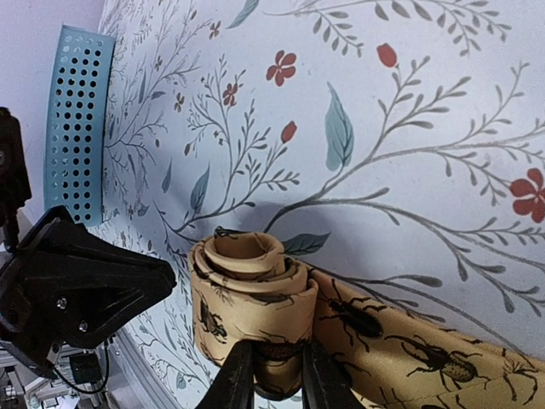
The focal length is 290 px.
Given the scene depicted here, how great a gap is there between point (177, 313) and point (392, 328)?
16.7 cm

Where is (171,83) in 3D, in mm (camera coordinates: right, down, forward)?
(-73, -85, 188)

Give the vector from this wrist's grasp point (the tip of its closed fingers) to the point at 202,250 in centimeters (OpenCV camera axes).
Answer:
(-2.8, -3.5, 1.0)

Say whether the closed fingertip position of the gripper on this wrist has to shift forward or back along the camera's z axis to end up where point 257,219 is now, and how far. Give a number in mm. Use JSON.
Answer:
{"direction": "forward", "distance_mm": 37}

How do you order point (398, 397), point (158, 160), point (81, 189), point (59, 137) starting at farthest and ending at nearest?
1. point (81, 189)
2. point (59, 137)
3. point (158, 160)
4. point (398, 397)

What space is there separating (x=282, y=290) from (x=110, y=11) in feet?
1.838

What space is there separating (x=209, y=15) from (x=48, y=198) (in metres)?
0.303

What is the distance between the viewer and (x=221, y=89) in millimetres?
145

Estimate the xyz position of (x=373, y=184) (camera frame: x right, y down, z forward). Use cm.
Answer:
(3.2, -0.6, 9.1)

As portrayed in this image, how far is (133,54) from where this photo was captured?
10.18 inches

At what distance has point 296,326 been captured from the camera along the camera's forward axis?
86mm

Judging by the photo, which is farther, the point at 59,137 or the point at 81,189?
the point at 81,189

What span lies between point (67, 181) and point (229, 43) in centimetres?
30.1

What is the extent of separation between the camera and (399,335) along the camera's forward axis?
3.15 inches

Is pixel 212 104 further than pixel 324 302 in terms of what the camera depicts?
Yes

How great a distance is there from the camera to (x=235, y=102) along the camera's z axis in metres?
0.138

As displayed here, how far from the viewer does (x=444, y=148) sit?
7.3 cm

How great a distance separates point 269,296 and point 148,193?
0.565 feet

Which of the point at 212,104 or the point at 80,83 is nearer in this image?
the point at 212,104

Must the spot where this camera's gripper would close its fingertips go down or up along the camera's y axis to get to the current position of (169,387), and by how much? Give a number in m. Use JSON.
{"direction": "down", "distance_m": 0.130}

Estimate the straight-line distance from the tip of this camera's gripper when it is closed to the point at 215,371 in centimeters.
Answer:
10.2

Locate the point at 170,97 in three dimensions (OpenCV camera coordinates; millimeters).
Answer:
(-74, -75, 190)

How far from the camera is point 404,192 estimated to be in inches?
3.28

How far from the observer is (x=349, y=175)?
97 mm

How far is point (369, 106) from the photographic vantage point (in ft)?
0.294

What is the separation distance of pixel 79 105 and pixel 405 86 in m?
0.380

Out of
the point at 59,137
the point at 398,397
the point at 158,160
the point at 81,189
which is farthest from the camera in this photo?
the point at 81,189
